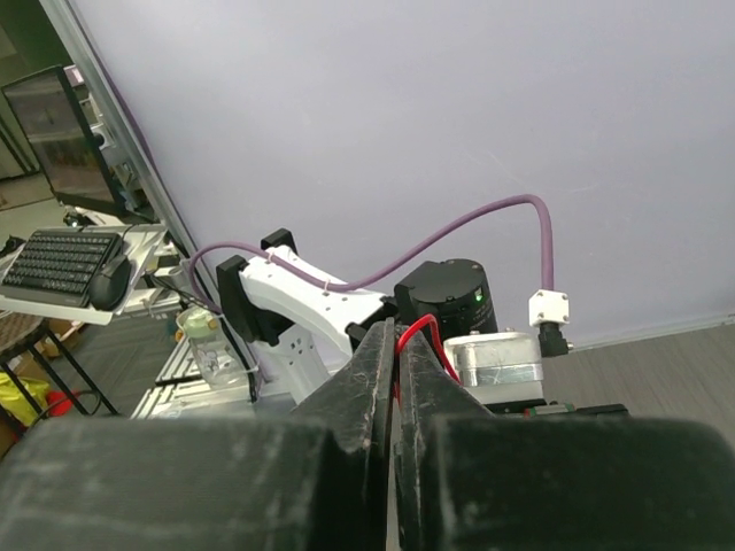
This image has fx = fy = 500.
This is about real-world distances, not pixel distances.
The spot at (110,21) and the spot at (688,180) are 95 cm apart.
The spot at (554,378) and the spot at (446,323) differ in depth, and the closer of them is the spot at (446,323).
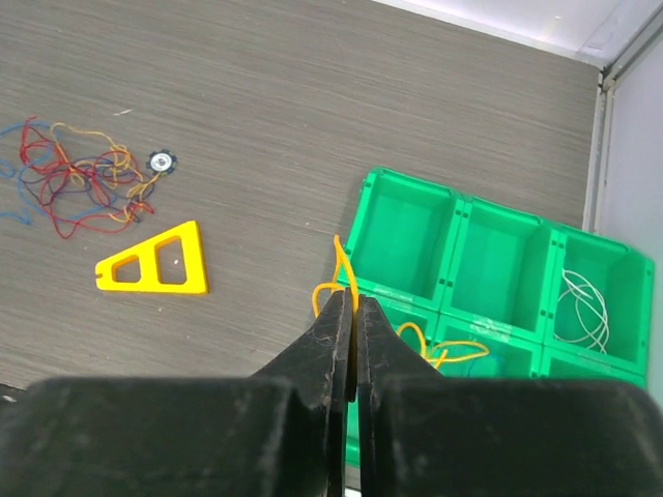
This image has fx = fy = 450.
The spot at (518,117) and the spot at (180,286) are 54 cm apart.
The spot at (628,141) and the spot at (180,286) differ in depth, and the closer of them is the spot at (180,286).
